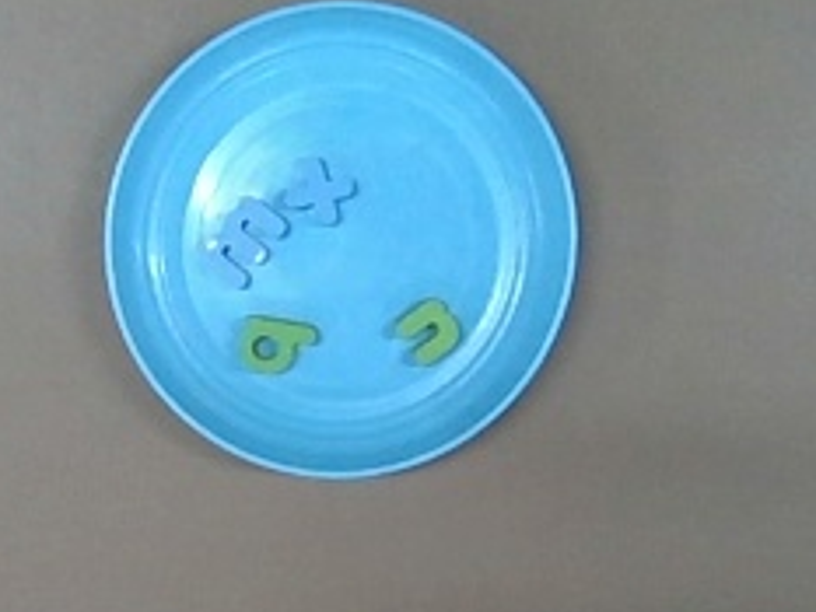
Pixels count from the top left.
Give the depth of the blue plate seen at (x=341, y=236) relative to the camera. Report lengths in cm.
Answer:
59.3 centimeters.
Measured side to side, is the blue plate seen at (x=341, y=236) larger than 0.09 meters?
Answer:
Yep.
